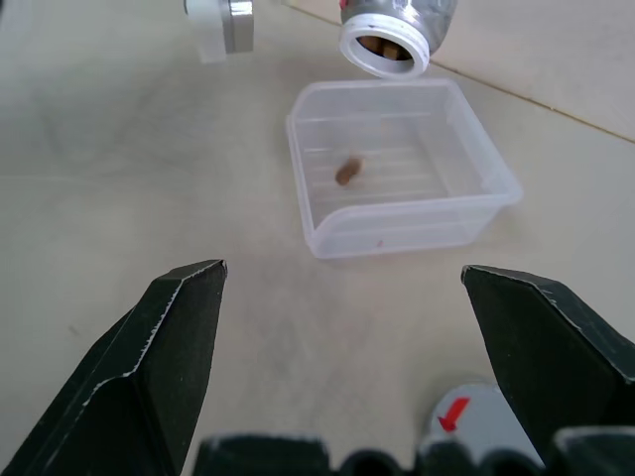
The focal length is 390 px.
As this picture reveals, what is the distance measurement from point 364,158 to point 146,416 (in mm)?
240

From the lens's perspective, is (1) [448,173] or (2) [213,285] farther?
(1) [448,173]

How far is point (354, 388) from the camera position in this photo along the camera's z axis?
19.0 centimetres

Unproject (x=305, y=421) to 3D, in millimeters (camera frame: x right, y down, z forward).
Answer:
(-2, 86, 179)

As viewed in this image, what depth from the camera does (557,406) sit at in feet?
0.224

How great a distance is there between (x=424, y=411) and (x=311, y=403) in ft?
0.175

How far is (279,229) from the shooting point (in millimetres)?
240

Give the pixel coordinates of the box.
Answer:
(403,164)

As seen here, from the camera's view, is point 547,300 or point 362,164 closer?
point 547,300

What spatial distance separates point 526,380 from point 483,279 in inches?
0.99

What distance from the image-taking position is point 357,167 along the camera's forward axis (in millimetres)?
271

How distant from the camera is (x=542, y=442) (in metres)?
0.072

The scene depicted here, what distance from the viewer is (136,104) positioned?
0.300 meters

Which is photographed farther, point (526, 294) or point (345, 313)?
point (345, 313)

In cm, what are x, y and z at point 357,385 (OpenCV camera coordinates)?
(2.3, 7.3, 19.0)

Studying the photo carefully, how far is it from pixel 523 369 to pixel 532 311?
12 mm

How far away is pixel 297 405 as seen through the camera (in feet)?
0.602

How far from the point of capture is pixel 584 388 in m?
0.062
